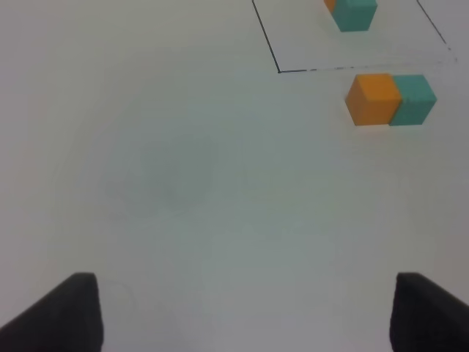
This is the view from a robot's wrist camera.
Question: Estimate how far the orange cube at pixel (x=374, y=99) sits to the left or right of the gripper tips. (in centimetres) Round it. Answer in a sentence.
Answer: Seen from the wrist camera, the orange cube at pixel (x=374, y=99) is offset from the fingertips by 14 centimetres to the right.

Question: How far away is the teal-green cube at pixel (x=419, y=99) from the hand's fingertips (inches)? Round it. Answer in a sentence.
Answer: Right now, the teal-green cube at pixel (x=419, y=99) is 16 inches from the gripper tips.

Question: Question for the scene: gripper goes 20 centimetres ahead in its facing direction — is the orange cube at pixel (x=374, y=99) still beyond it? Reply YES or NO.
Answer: YES

